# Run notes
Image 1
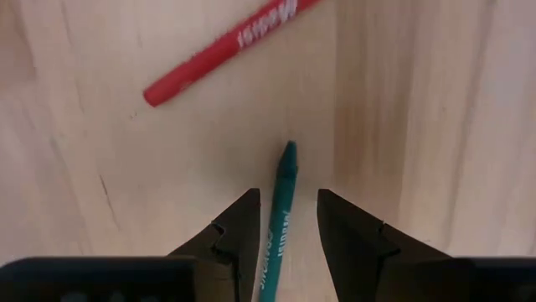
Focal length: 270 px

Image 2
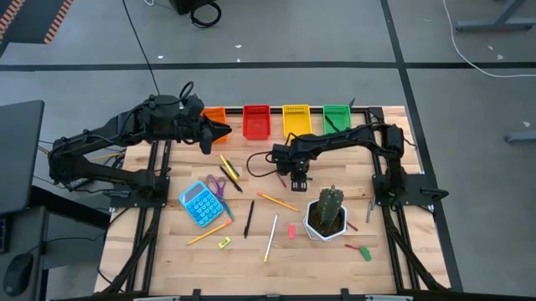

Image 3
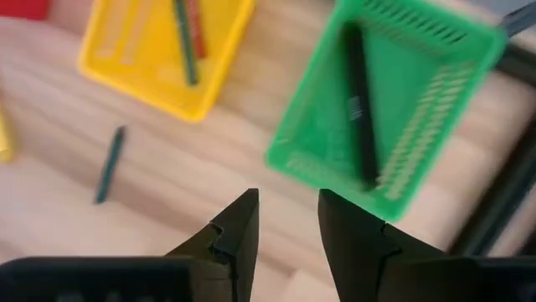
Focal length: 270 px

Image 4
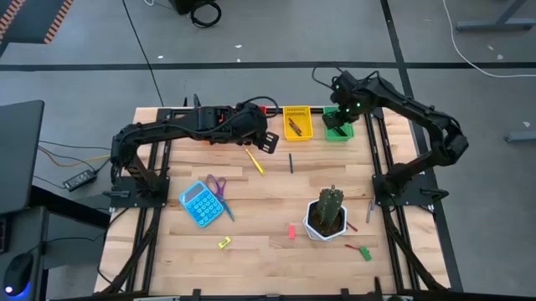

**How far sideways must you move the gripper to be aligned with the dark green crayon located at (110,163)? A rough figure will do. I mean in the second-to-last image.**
Around 175 mm to the left.

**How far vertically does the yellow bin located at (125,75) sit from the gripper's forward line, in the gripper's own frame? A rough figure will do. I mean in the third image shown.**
Moving 34 mm up aligns it.

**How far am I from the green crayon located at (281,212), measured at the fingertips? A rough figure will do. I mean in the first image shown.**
The green crayon located at (281,212) is 8 mm away.

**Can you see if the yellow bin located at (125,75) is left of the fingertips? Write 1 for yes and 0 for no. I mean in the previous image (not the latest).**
1

